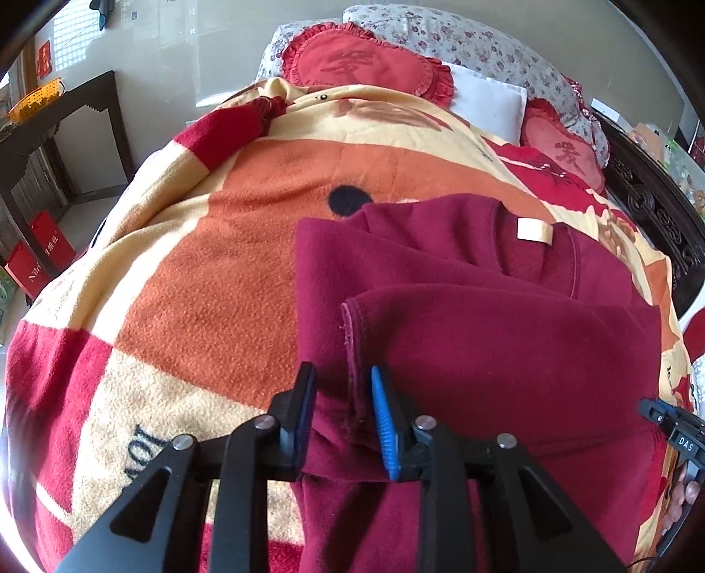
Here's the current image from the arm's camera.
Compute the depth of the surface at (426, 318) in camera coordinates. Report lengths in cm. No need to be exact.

13

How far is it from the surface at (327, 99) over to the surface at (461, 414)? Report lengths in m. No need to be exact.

0.39

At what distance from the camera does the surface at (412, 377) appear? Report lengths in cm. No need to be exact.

12

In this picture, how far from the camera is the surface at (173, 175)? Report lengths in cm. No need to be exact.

18

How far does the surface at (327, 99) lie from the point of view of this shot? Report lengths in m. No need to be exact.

0.30

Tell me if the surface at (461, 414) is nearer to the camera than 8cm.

No

